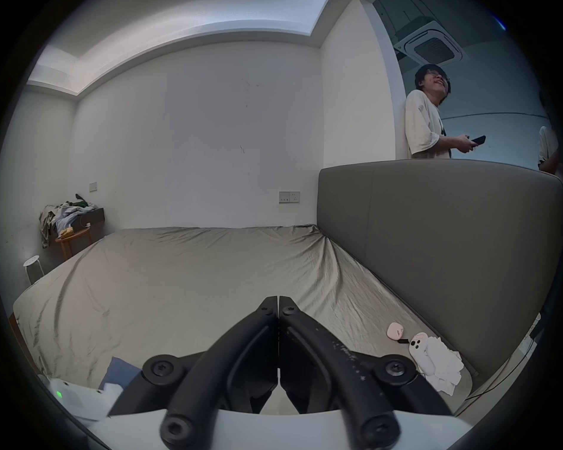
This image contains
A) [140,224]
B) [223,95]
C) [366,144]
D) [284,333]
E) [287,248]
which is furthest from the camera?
[140,224]

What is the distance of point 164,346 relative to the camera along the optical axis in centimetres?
29.6

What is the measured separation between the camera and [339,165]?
1.080m

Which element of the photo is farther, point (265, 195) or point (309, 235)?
point (265, 195)

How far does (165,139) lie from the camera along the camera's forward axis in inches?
43.59

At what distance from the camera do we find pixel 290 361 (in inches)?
2.83

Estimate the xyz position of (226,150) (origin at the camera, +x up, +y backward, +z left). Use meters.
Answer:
(0.604, -1.223, 0.446)

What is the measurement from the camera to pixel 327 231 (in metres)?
1.182

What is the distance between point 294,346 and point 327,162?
1.389 metres

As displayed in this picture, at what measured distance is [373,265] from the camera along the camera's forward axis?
2.155 feet

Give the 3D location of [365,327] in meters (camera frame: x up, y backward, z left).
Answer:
(-0.302, -0.397, -0.249)

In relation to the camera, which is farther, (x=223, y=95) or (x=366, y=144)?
(x=223, y=95)

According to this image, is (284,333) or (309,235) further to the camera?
(309,235)

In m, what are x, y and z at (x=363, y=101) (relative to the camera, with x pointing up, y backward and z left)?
(0.693, -0.705, -0.462)

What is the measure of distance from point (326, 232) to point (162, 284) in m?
1.067

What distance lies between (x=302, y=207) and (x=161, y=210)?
1.268 m

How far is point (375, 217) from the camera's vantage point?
0.641 metres

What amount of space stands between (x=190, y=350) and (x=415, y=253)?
71.3 cm

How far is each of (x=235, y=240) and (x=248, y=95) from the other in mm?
1194

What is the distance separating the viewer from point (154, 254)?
807 millimetres

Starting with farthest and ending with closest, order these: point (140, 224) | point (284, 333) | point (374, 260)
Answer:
point (140, 224), point (374, 260), point (284, 333)

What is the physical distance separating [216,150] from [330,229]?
107.2 cm

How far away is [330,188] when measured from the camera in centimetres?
109.8
